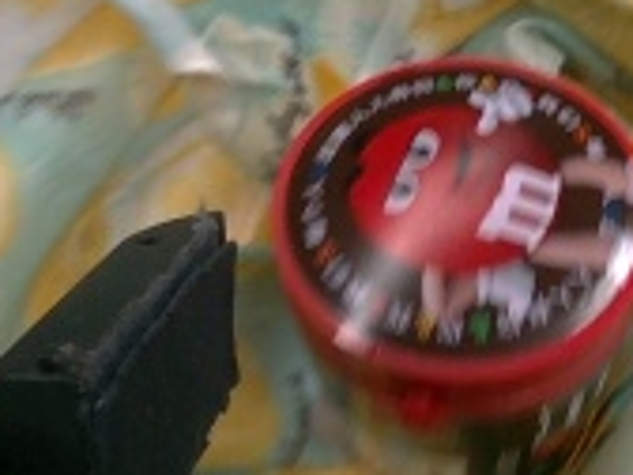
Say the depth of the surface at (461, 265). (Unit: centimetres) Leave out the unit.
12.6
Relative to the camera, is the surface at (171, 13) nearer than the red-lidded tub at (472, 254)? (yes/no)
No.
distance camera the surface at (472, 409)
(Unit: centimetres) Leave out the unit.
12.5
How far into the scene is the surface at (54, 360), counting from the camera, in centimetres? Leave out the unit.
7.1
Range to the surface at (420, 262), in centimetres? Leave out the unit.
12.7
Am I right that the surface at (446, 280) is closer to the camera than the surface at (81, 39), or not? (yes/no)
Yes.
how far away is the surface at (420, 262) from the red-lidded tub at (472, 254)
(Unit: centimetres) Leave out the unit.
0.8
